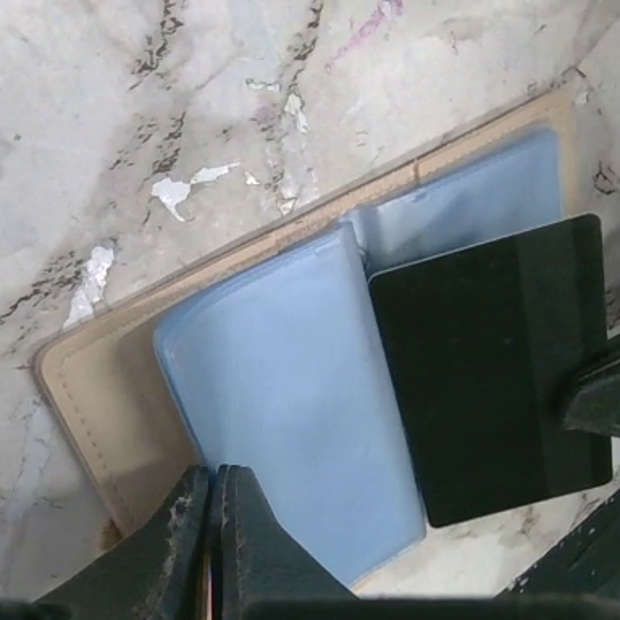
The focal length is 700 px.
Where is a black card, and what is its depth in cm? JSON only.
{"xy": [491, 320], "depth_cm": 17.1}
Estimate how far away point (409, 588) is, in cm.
22.2
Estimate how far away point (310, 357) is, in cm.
15.8
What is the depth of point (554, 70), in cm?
19.2
